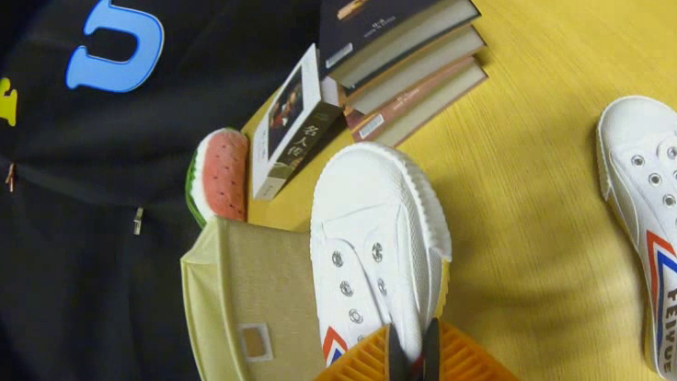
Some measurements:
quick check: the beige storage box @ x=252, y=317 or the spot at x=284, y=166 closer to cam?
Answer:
That's the beige storage box @ x=252, y=317.
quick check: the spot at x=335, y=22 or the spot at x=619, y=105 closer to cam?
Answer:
That's the spot at x=619, y=105.
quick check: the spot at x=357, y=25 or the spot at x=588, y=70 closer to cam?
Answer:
That's the spot at x=588, y=70.
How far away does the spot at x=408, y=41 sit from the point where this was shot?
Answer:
26 centimeters or so.
